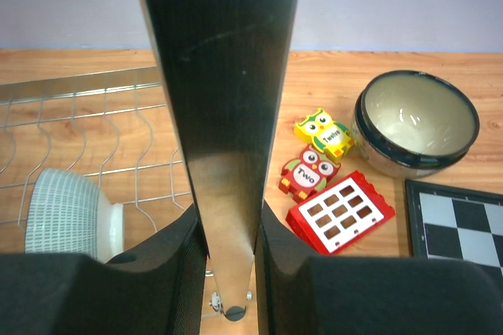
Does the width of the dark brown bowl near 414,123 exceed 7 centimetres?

yes

